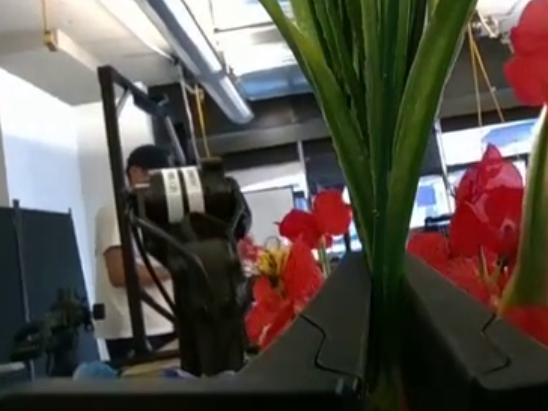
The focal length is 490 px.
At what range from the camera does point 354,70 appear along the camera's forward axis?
10.2cm

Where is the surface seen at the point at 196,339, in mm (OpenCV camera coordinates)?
(-55, 99, 372)

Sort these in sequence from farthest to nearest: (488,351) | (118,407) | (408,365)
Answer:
(408,365)
(488,351)
(118,407)

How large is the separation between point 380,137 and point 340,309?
0.04 meters

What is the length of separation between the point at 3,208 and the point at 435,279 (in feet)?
13.09

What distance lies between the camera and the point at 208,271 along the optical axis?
0.37 meters

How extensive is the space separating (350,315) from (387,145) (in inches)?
1.57

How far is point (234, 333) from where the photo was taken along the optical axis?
37.3 centimetres

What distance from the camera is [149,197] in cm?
41.6

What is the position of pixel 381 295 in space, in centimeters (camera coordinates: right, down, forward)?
(2.2, 1.8, 9.8)

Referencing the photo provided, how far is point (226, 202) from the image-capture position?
16.77 inches

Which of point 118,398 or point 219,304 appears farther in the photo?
point 219,304

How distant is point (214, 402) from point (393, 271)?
67mm

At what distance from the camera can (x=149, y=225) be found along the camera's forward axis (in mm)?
407

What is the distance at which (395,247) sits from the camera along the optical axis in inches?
3.82

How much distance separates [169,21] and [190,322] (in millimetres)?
2504

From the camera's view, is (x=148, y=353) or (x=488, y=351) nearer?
(x=488, y=351)

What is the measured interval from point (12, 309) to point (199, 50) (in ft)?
6.81

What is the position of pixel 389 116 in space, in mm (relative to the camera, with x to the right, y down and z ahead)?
(24, -18, 97)

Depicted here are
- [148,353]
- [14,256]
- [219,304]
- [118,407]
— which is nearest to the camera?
[118,407]

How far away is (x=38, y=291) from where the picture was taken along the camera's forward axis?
12.093 feet

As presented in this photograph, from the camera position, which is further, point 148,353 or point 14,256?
point 14,256

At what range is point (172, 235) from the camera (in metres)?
0.40
